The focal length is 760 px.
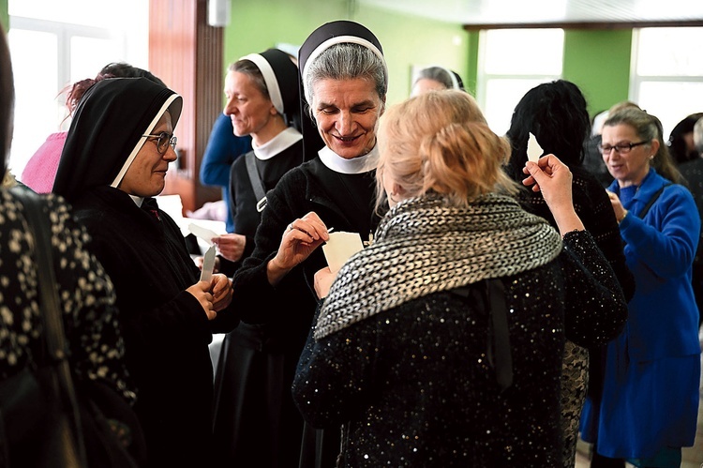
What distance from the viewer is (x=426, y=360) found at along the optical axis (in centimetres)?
145

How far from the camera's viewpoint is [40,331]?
1.19m

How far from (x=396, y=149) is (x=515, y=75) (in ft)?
44.8

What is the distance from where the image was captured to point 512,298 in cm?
148

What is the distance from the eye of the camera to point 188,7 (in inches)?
302

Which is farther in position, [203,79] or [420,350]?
[203,79]

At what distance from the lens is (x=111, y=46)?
301 inches

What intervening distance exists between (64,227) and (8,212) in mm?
102

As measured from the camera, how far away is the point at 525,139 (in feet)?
7.89

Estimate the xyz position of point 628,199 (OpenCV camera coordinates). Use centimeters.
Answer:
(123, -15, 339)

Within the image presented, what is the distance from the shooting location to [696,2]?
35.1 feet

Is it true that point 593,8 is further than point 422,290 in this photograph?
Yes

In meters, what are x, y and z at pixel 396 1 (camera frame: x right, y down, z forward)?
(0.66, -3.43, 11.20)

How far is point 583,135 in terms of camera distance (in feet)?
7.98

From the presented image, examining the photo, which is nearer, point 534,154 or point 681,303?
point 534,154

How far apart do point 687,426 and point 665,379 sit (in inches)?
9.7

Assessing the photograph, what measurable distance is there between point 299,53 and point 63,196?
2.93 ft

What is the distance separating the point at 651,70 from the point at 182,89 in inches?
361

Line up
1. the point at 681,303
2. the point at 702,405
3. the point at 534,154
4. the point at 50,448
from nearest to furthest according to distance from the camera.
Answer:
the point at 50,448
the point at 534,154
the point at 681,303
the point at 702,405

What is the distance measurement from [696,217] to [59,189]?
2.61m

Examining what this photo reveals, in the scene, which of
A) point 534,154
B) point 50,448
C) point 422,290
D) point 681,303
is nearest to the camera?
point 50,448

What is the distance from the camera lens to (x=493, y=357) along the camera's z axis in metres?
1.45

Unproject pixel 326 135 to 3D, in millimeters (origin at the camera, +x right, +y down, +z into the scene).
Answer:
(-71, -282, 2180)
